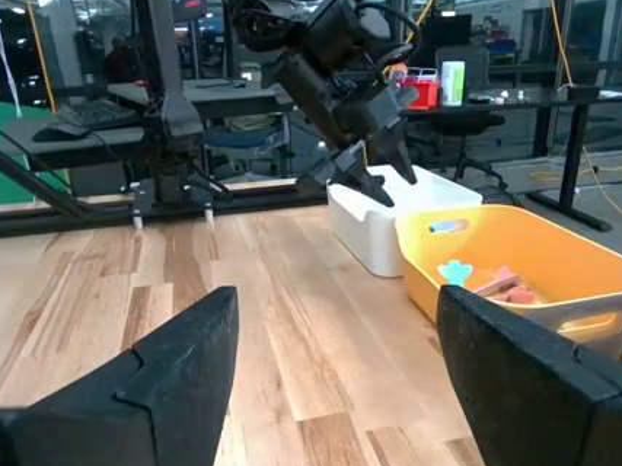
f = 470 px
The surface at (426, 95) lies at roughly 2360 millimetres from the camera.
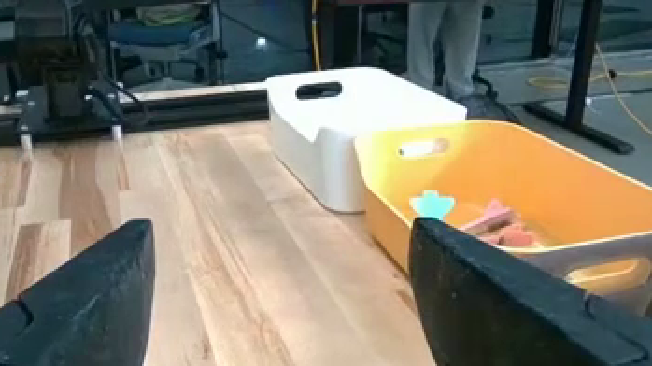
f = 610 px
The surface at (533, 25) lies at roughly 4647 millimetres from the camera.
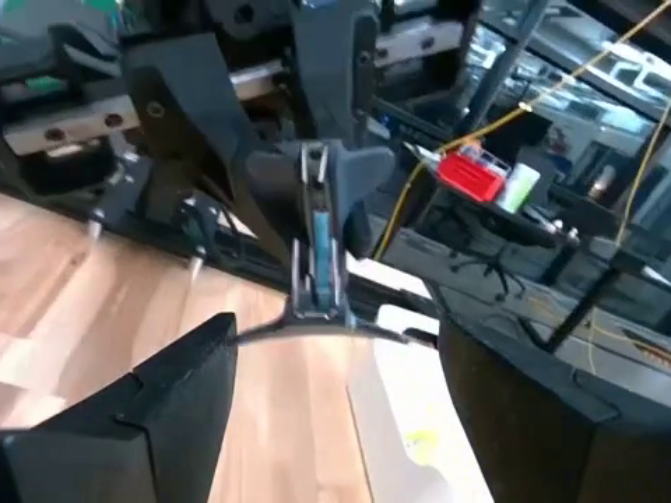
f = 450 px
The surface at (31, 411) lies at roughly 260 millimetres from the camera.
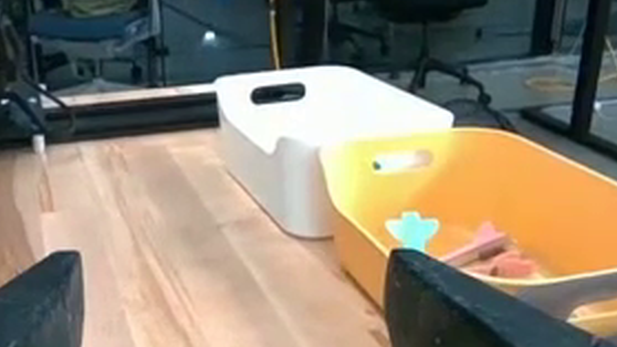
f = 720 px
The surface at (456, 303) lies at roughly 90 millimetres from the camera.
